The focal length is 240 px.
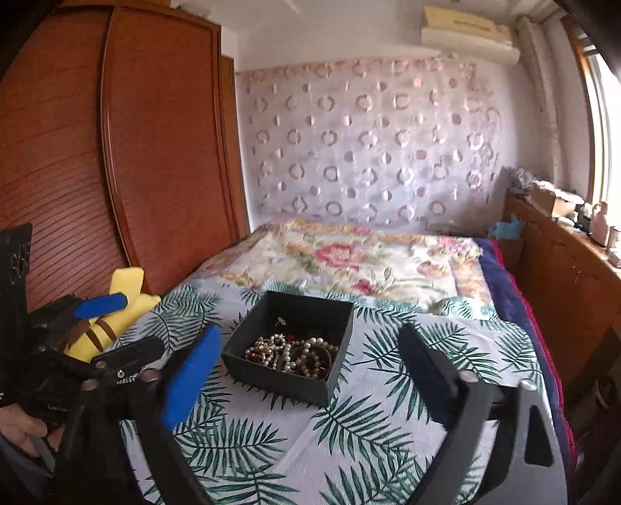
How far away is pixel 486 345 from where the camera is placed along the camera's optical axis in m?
0.26

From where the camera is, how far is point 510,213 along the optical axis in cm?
142.7

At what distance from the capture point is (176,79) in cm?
74.5

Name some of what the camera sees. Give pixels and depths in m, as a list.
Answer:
- wooden wardrobe (116, 155): 0.607 m

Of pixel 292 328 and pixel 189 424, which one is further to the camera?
pixel 292 328

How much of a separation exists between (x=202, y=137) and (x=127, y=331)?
106.4cm

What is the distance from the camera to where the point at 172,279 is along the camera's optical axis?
99.3 centimetres

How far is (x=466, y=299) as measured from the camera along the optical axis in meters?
0.72

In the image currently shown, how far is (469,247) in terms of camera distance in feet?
3.68

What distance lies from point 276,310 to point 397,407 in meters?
0.21

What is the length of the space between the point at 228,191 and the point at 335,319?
4.054 ft

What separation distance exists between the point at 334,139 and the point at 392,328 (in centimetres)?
189.6

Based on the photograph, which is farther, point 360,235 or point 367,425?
point 360,235

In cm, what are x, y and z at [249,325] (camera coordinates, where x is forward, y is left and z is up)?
(30.1, 7.9, -8.3)

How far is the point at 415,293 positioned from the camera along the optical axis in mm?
842

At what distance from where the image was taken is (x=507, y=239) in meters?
1.27

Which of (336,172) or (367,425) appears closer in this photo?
(367,425)

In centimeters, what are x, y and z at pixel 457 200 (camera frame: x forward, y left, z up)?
(169.1, -124.3, 51.7)
